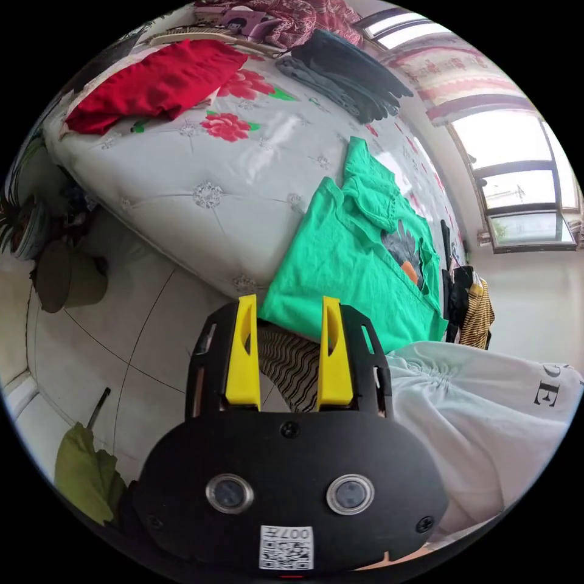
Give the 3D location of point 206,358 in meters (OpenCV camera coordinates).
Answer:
(-0.042, 0.029, 0.073)

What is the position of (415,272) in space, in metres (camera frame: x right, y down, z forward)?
(0.337, -0.070, 0.403)

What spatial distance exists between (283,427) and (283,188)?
0.828 ft

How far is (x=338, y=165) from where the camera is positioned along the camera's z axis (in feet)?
0.913

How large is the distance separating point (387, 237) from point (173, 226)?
399 millimetres

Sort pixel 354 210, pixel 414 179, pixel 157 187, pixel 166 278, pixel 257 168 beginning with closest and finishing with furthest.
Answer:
1. pixel 157 187
2. pixel 257 168
3. pixel 354 210
4. pixel 414 179
5. pixel 166 278

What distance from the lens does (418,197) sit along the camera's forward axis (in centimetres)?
53.3

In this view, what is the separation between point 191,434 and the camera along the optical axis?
41 mm

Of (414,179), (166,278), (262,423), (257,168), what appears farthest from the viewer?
(166,278)

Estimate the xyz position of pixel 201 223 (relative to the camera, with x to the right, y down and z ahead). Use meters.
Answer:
(-0.103, -0.082, 0.164)

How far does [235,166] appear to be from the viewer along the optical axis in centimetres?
17.4

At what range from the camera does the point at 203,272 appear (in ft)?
0.710

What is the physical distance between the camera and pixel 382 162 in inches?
15.45

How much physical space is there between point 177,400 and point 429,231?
1.481m

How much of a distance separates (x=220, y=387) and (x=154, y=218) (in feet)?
0.682

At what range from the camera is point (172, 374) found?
75.4cm

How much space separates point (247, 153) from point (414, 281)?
18.46 inches

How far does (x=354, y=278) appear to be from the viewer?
255mm

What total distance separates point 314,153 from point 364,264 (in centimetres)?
22.5

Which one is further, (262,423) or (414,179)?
(414,179)

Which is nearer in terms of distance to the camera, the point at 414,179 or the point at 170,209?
the point at 170,209

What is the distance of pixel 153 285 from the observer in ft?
2.344

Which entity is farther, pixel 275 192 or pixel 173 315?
pixel 173 315
